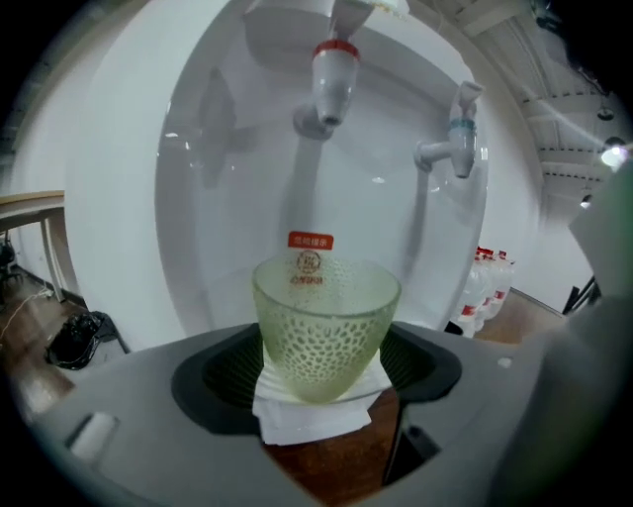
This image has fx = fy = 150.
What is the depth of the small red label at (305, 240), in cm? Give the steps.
Real size ≈ 3.9 cm
Opposite edges: (288, 239), (332, 243)
Size in the image = √((332 - 288)² + (243 - 239)²) = 44 px
Distance from the camera = focal length · real size / size in the image = 150 · 3.9 / 44 = 13.3 cm
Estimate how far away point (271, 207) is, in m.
0.117
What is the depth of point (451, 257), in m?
0.169
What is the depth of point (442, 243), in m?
0.160
